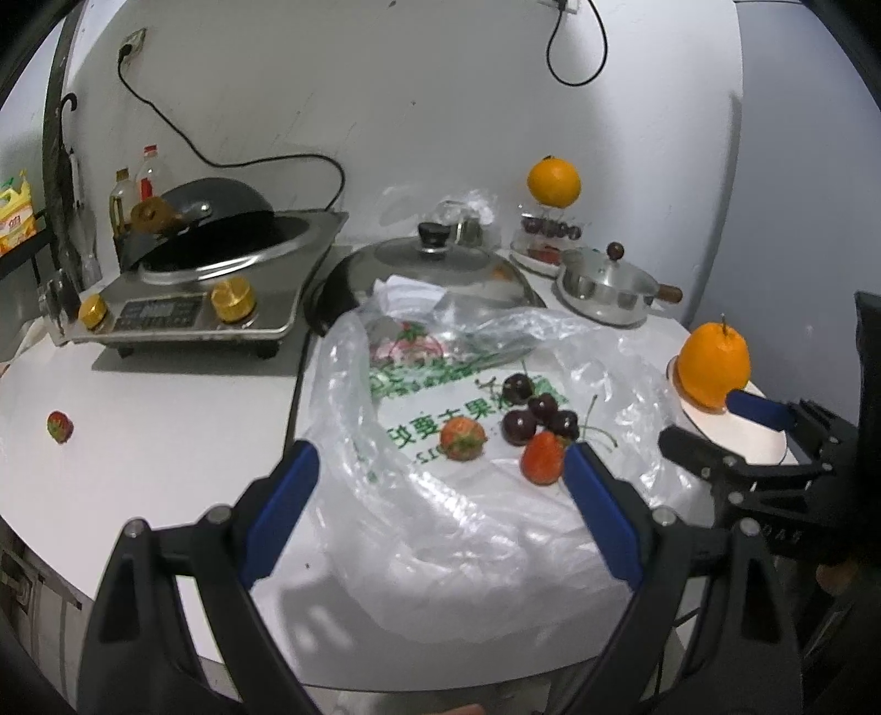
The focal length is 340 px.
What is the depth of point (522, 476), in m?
0.237
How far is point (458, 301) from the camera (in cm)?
31.9
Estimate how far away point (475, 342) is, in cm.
32.0
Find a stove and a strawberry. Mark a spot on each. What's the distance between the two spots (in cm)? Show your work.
Stove: at (160, 301), depth ~ 26.6 cm
Strawberry: at (463, 438), depth ~ 23.1 cm
Offset in the image plane ~ 33.5 cm
Depth offset = 26.6 - 23.1 = 3.5 cm
Total distance = sqrt(offset in the image plane**2 + depth offset**2) = sqrt(33.5**2 + 3.5**2) = 33.7 cm
